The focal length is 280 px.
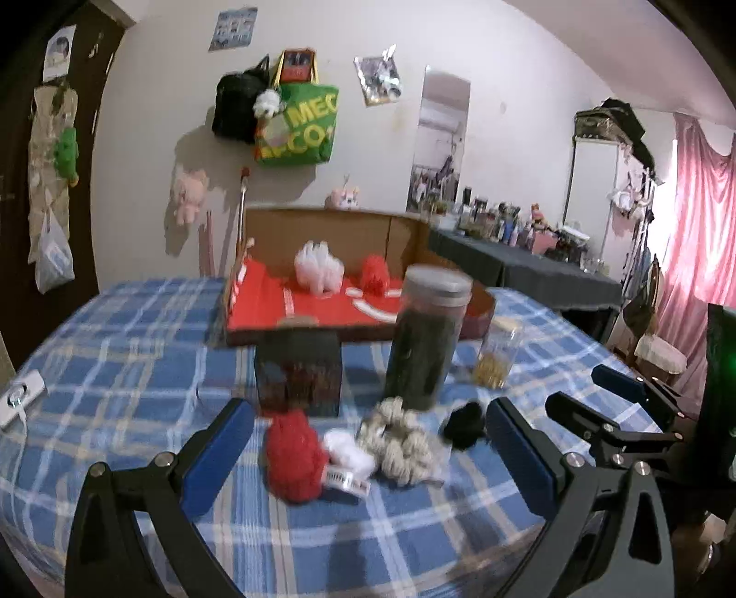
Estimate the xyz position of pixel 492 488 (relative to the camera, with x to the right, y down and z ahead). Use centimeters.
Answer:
(9.8, 13.4, 18.0)

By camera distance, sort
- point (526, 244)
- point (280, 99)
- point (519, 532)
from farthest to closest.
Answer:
point (526, 244) → point (280, 99) → point (519, 532)

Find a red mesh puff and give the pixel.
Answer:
[375, 272]

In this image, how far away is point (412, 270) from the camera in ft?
0.771

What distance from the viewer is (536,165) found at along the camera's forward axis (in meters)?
1.454

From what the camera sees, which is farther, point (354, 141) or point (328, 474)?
point (354, 141)

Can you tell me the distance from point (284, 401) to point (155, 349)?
0.194 meters

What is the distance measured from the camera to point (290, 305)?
42.8cm

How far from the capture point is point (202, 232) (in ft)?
3.788

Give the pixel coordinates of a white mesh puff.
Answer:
(318, 269)

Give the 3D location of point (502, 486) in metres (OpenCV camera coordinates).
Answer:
(0.108, 0.135, 0.181)

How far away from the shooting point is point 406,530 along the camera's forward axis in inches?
5.81

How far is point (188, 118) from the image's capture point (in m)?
0.871

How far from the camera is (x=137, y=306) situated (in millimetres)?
357

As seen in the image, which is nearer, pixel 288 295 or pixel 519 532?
pixel 519 532

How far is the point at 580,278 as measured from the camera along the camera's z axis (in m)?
1.053

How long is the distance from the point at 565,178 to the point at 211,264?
7.942 feet

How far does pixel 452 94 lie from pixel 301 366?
65.34 inches

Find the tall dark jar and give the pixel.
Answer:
[427,340]

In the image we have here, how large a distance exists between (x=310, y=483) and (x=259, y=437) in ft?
0.236
